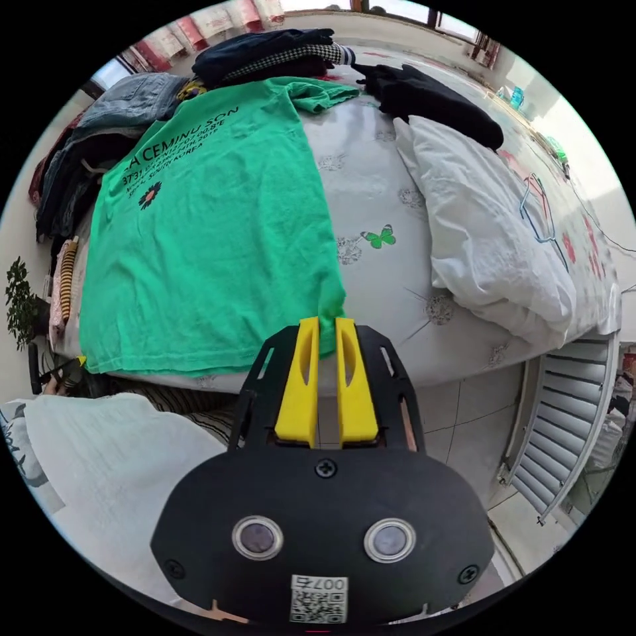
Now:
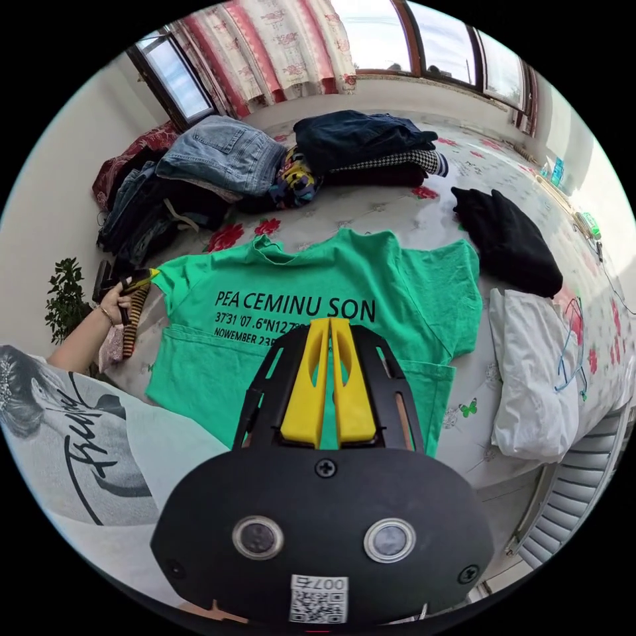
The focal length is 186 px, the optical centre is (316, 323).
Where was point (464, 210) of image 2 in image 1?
[370, 81]
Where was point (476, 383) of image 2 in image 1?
[387, 207]
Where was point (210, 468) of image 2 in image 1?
on the gripper
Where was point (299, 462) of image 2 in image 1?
on the gripper
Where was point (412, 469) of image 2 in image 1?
on the gripper
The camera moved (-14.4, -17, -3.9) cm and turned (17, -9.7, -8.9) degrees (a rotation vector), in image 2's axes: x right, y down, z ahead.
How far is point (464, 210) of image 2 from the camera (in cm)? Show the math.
Match in image 1: (370, 81)
Lens distortion: too large to triangulate
Estimated depth ≈ 34.0 cm
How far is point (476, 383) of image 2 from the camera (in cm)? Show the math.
Match in image 1: (387, 207)
Lens distortion: too large to triangulate
Estimated depth ≈ 24.4 cm
